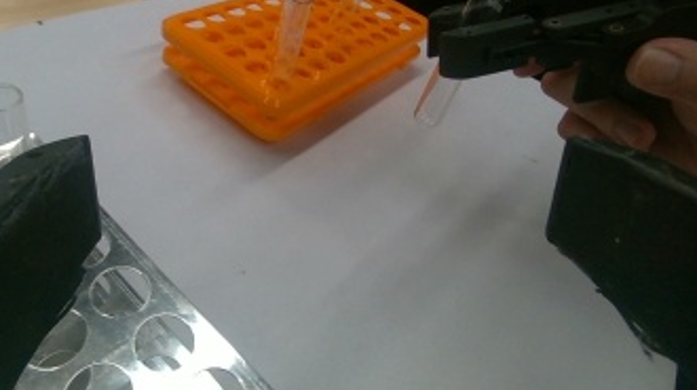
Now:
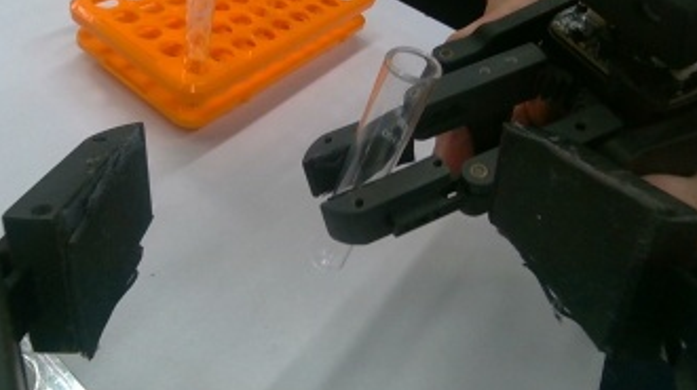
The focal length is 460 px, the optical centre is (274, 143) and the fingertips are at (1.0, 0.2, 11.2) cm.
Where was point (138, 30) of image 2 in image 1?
[223, 49]
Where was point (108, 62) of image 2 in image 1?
[193, 78]
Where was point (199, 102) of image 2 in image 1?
[279, 116]
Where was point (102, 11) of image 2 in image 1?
[191, 31]
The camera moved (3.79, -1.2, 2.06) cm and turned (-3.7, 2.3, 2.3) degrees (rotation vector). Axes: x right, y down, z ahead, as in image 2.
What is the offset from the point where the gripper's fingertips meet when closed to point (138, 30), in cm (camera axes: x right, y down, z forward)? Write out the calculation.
Same point in image 1: (223, 49)
Lens distortion: small
Corrected for the turn = (223, 49) rotated by (3.7, -2.3, -2.3) degrees = (199, 20)
Shift in x = 199 - 138 = 61 px
Pixels from centre = 199 - 274 = -75 px
Depth = (focal length * move right - pixels from centre * move ahead) / shift = (460 * 3.79 - (-75) * 2.06) / 61 = (1743.4 - (-154.5)) / 61 = 1897.9 / 61 = 31.1 cm
Right of the camera = (x - centre x) * depth / focal length = (138 - 274) * 31.1 / 460 = -9.2 cm
Down from the camera = (y - centre y) * depth / focal length = (30 - 143) * 31.1 / 460 = -7.6 cm
Offset = (right, down, depth) - fingertips = (-9.2, -7.6, 31.1) - (1.0, 0.2, 11.2) = (-10.2, -7.8, 19.9) cm
Is that point where the fingertips would close? no
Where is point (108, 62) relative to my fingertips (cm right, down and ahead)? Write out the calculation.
Same point in image 1: (193, 78)
Lens distortion: small
Corrected for the turn = (193, 78) rotated by (3.7, -2.3, -2.3) degrees = (170, 50)
Shift in x = 170 - 108 = 62 px
Pixels from centre = 170 - 274 = -104 px
Depth = (focal length * move right - pixels from centre * move ahead) / shift = (460 * 3.79 - (-104) * 2.06) / 62 = (1743.4 - (-214.24)) / 62 = 1957.64 / 62 = 31.6 cm
Right of the camera = (x - centre x) * depth / focal length = (108 - 274) * 31.6 / 460 = -11.4 cm
Down from the camera = (y - centre y) * depth / focal length = (62 - 143) * 31.6 / 460 = -5.6 cm
Offset = (right, down, depth) - fingertips = (-11.4, -5.6, 31.6) - (1.0, 0.2, 11.2) = (-12.4, -5.8, 20.4) cm
Is that point where the fingertips would close? no
